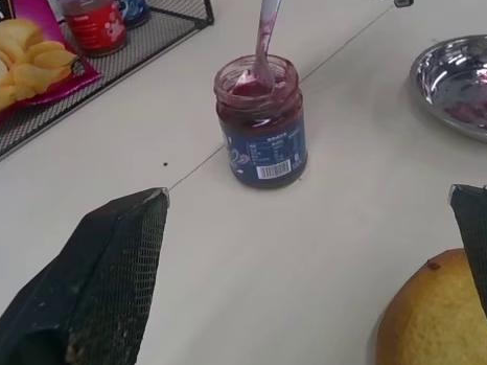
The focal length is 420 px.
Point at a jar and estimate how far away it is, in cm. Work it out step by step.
Position in the image: (261, 119)
Edge pixels: (221, 125), (303, 117)
Size in the image = √((303 − 221)² + (125 − 117)²) = 82 px
Physical size ≈ 5.4 cm
Distance = focal length × physical size ÷ size in the image = 420 × 5.4 ÷ 82 = 27.7 cm
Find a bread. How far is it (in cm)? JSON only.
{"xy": [442, 363], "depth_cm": 18.8}
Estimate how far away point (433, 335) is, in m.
0.197
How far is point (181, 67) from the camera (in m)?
0.441
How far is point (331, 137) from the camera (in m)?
0.336
